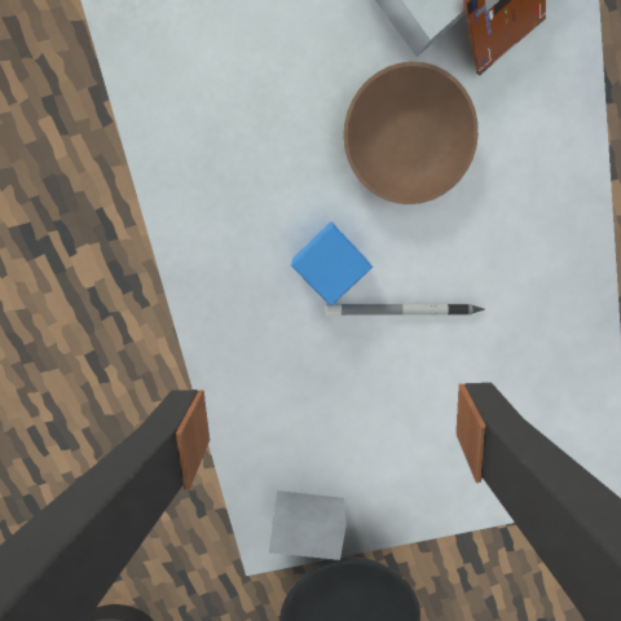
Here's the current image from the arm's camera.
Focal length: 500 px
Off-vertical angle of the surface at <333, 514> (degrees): 0 deg
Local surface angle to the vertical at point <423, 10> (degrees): 90 deg
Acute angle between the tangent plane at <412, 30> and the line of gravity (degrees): 0 deg
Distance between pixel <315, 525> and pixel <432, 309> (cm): 21.5 centimetres
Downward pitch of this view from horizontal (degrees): 76 deg
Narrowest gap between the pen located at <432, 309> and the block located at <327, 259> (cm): 0.7 centimetres
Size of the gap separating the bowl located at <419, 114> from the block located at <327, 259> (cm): 3.7 centimetres
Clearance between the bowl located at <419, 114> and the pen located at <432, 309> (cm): 8.8 centimetres
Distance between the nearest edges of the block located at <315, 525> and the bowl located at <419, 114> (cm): 27.8 centimetres
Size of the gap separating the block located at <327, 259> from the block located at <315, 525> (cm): 19.3 centimetres
